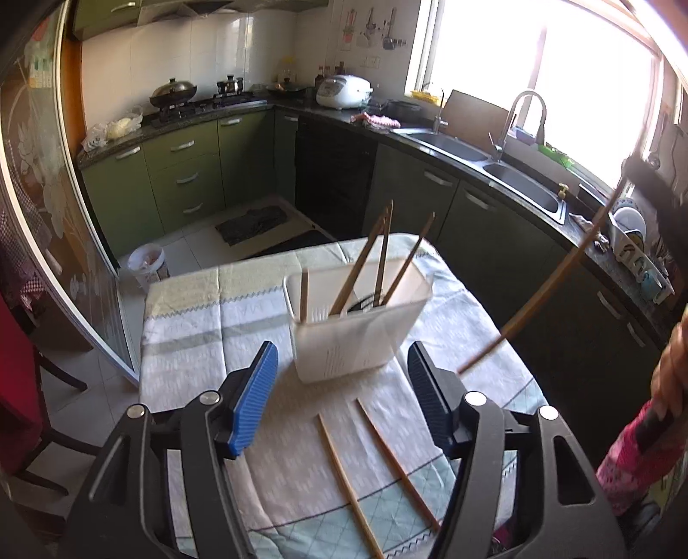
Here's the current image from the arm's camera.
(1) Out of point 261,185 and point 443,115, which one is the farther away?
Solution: Point 261,185.
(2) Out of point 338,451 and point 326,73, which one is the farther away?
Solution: Point 326,73.
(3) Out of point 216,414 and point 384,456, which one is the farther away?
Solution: Point 384,456.
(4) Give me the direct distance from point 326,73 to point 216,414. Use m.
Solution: 2.139 m.
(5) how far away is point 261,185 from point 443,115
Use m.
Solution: 1.319 m.
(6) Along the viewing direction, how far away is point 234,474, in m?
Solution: 0.236 m.
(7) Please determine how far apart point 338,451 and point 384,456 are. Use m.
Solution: 0.059 m.
